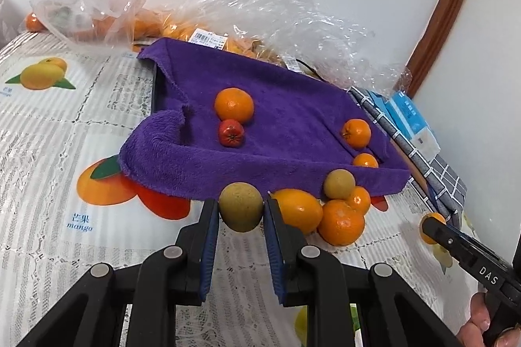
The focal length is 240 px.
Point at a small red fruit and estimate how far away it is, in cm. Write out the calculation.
Pixel: (229, 129)
Endpoints: (218, 133), (243, 133)
Size in pixels = 243 - 218 = 25 px
True size ≈ 2.3 cm
Distance from the camera = focal length * true size / size in pixels = 240 * 2.3 / 25 = 22.1 cm
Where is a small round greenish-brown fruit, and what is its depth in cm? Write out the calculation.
Pixel: (240, 204)
Endpoints: (240, 182), (240, 232)
Size in pixels = 232 - 182 = 50 px
True size ≈ 2.5 cm
Distance from the camera = focal length * true size / size in pixels = 240 * 2.5 / 50 = 12.0 cm
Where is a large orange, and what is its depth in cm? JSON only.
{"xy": [341, 227], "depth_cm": 16.9}
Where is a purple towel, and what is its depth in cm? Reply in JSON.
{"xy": [175, 154], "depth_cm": 14.5}
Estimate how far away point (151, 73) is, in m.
0.274
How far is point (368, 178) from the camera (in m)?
0.230
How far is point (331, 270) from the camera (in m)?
0.065
